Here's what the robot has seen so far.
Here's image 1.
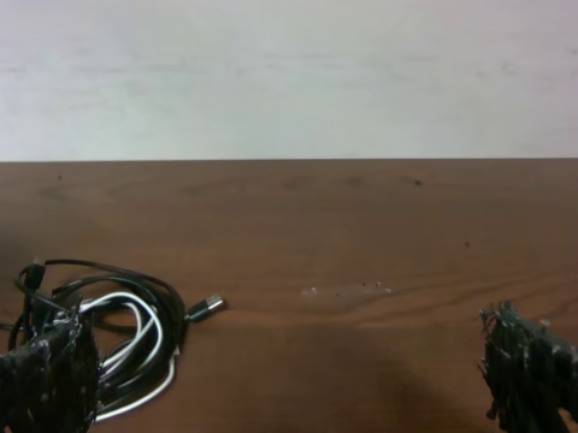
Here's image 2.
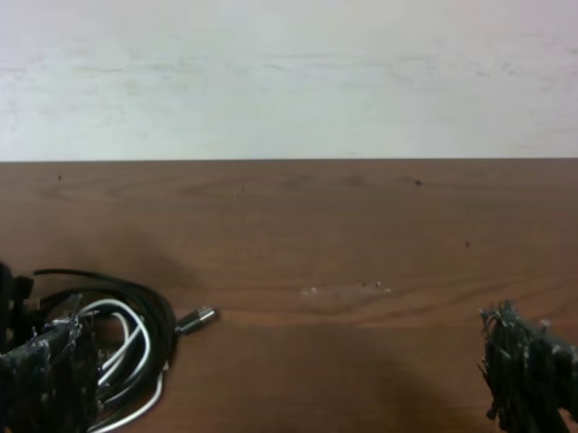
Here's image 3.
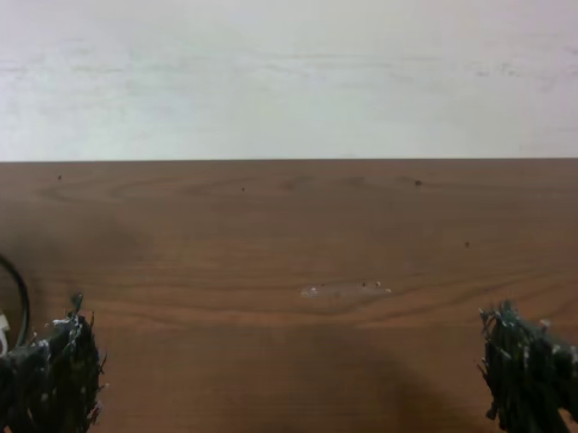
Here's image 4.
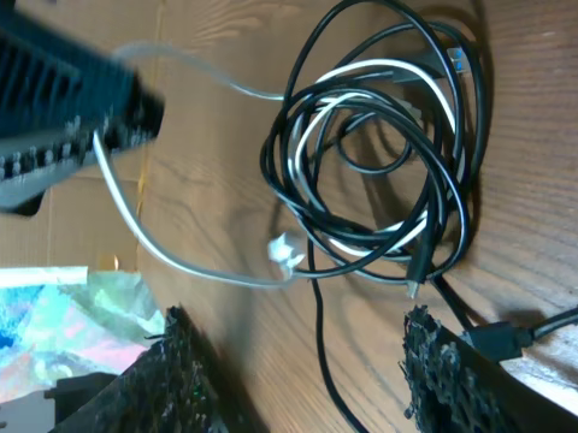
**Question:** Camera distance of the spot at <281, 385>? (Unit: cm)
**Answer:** Roughly 33.6 cm

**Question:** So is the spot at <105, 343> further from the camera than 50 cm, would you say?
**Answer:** Yes

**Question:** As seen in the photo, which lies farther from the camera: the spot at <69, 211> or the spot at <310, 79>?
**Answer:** The spot at <69, 211>

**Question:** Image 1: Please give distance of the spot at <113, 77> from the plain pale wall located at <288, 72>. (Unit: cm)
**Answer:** Roughly 24.6 cm

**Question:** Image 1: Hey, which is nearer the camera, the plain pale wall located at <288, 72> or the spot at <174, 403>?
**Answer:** The spot at <174, 403>

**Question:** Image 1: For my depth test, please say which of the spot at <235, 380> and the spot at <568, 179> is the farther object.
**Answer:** The spot at <568, 179>

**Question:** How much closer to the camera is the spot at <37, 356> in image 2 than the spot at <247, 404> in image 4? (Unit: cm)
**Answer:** 31.0 cm

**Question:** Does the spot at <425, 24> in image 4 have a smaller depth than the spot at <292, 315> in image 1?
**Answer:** Yes

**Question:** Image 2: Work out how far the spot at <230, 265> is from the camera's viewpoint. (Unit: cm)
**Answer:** Roughly 39.1 cm

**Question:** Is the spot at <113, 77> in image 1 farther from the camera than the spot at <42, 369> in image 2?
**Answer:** Yes

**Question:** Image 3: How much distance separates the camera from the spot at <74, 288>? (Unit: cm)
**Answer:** Roughly 36.8 cm

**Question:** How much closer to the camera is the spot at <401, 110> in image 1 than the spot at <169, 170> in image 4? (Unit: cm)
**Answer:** 11.3 cm

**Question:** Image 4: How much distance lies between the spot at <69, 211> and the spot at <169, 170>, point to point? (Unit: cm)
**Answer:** Roughly 29.3 cm

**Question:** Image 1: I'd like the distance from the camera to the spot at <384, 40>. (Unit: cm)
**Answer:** Roughly 52.3 cm

